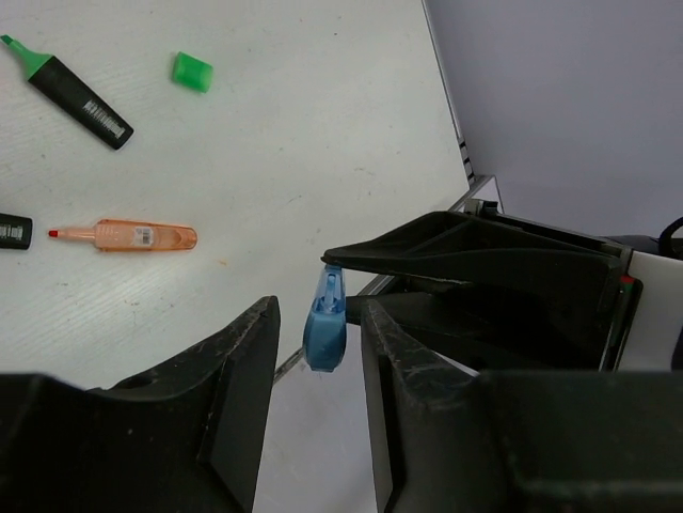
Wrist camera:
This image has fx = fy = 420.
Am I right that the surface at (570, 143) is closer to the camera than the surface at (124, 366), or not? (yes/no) No
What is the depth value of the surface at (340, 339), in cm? 14.8 centimetres
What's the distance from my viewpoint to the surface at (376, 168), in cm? 56.1 centimetres
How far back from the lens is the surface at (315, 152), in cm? 49.0 centimetres
